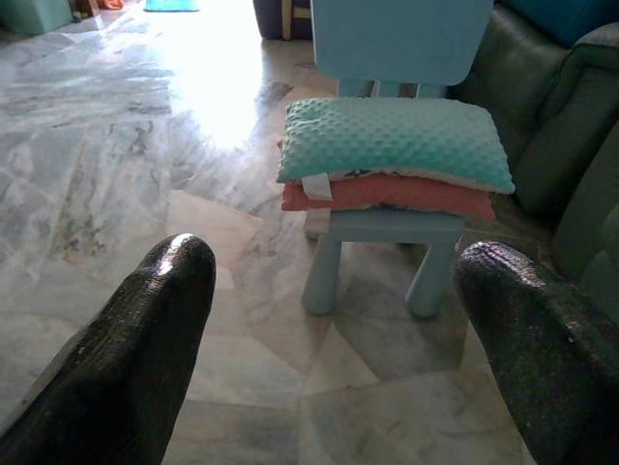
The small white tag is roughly 4.7 cm across.
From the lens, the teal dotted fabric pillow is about 71.8 cm away.
